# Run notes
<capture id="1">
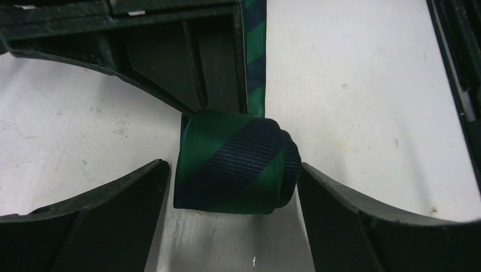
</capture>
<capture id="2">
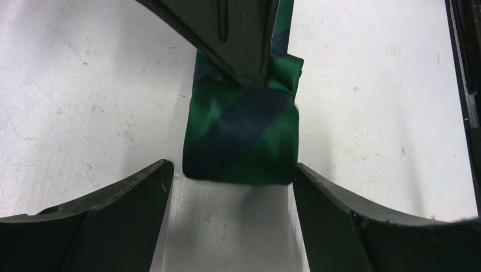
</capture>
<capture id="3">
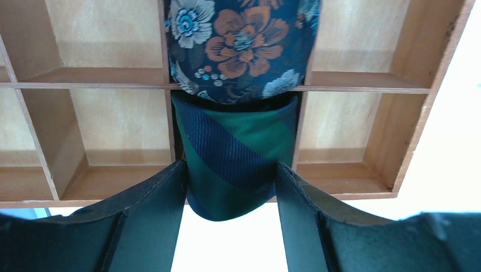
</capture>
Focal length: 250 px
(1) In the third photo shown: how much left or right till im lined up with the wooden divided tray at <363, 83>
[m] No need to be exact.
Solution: Right: 0.09 meters
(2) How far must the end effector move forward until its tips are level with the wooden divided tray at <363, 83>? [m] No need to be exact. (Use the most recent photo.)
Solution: ~0.05 meters
